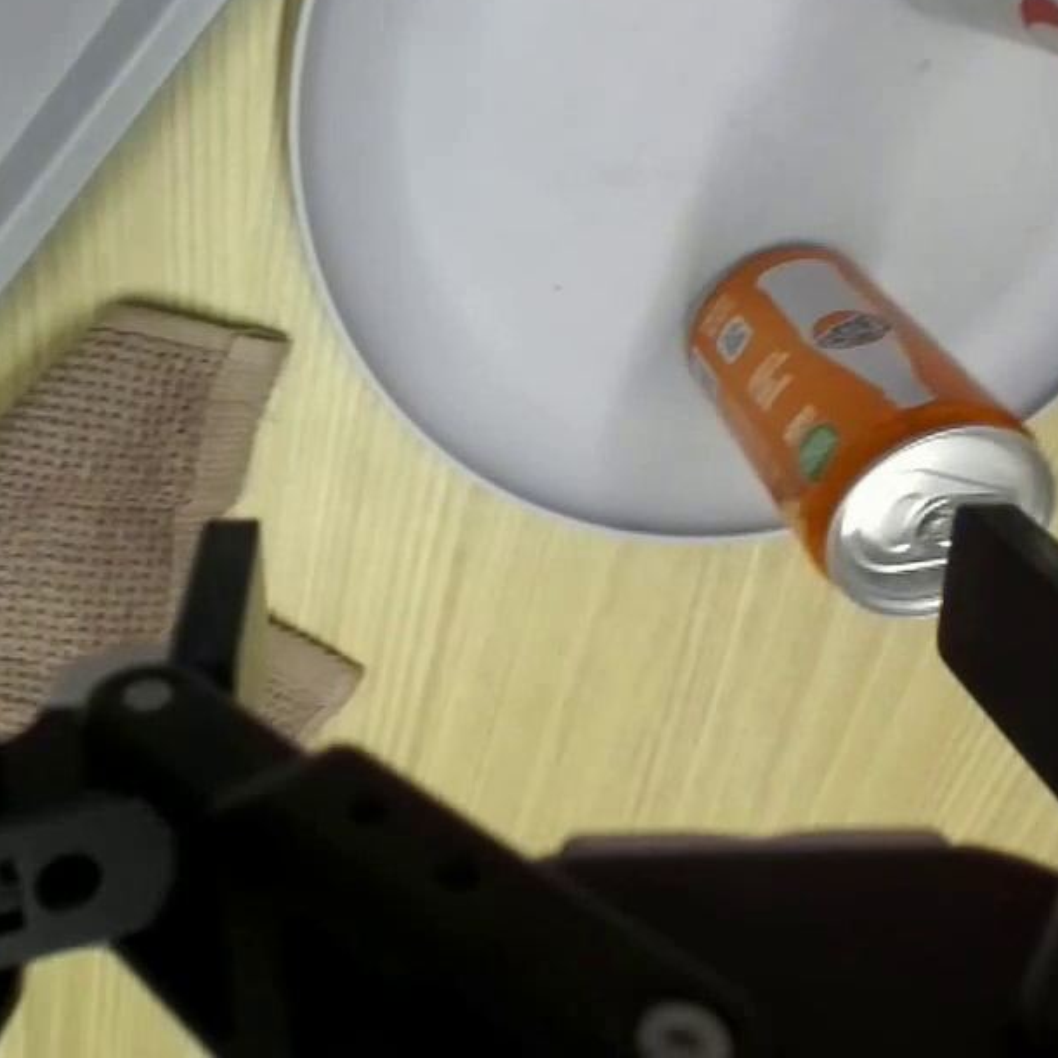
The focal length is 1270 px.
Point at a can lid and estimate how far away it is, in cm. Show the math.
Position in the image: (975, 462)
Endpoints: (841, 588), (1029, 439)
Size in pixels = √((1029 - 841)² + (588 - 439)²) = 240 px
Actual size ≈ 5.3 cm
Depth = focal length · actual size / size in pixels = 1270 · 5.3 / 240 = 28.0 cm
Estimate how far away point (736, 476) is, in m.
0.404
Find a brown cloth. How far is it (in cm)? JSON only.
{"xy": [19, 574], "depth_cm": 36.0}
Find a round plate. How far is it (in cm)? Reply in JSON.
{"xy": [628, 89], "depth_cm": 34.5}
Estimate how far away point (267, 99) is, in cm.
34.1
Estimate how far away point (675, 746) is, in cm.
46.4
